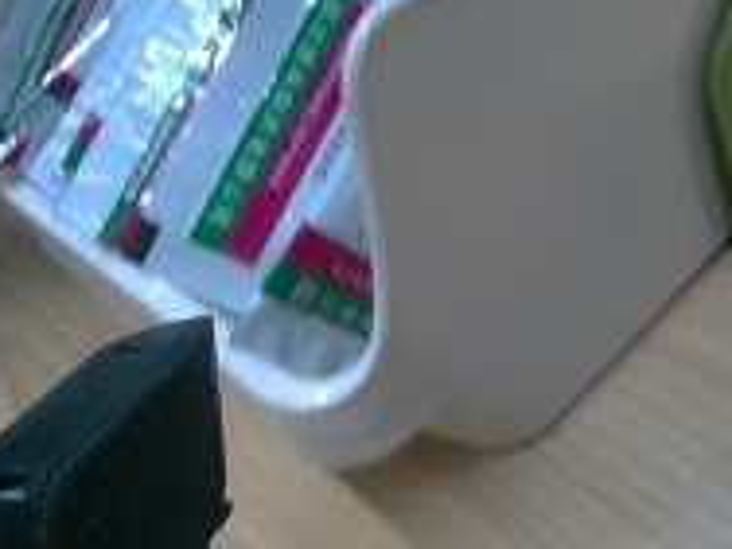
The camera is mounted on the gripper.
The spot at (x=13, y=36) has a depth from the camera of 8 inches.
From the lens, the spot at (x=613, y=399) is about 8 inches away.
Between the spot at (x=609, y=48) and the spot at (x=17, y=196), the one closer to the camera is the spot at (x=609, y=48).
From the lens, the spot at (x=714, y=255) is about 9 inches away.
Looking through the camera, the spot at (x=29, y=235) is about 12 inches away.
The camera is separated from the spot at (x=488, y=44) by 5 inches.
